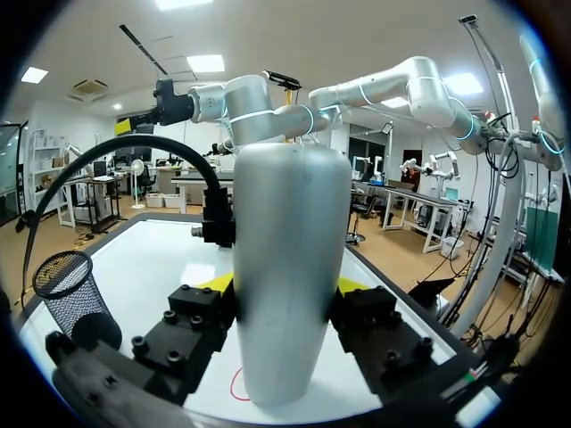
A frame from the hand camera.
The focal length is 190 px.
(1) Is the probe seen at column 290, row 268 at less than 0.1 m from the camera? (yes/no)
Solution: yes
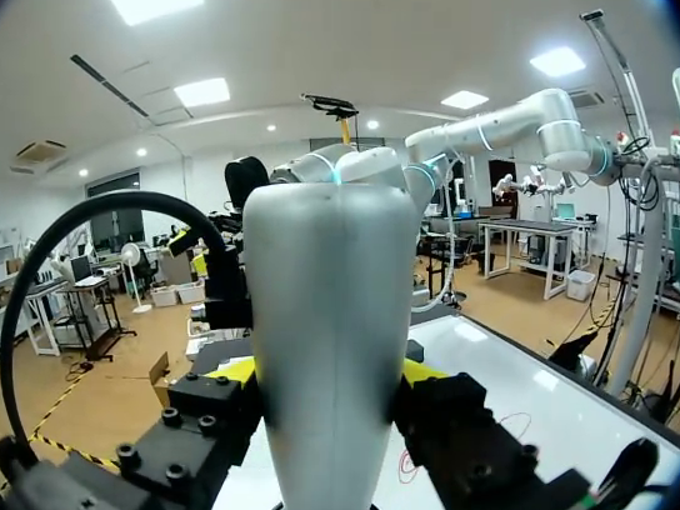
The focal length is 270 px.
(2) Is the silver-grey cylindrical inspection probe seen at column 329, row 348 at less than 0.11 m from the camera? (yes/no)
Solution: yes
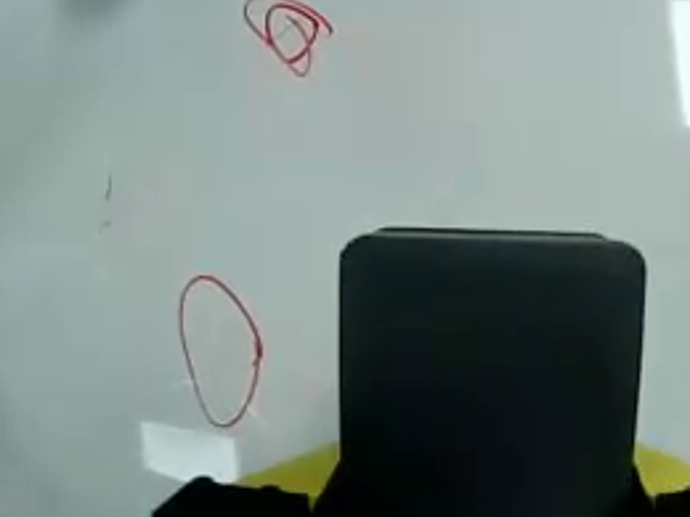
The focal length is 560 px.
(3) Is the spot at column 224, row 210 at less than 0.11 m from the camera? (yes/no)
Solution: no
